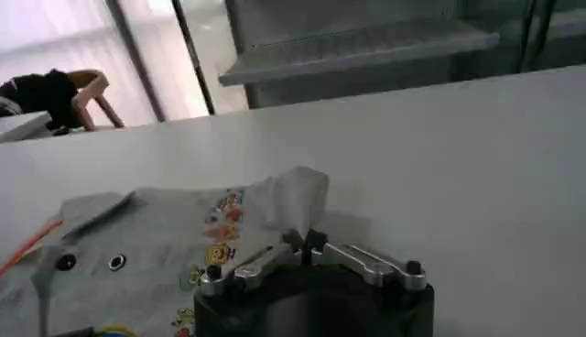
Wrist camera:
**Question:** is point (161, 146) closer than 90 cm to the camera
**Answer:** Yes

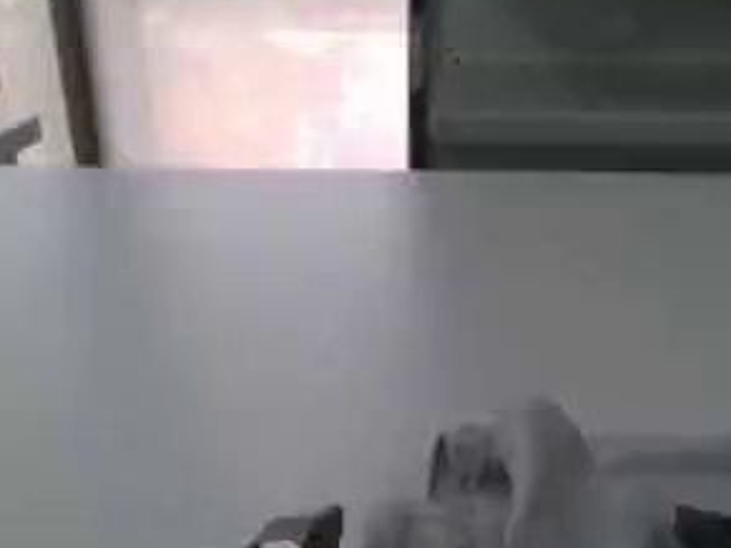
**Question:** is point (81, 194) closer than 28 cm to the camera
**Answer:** No

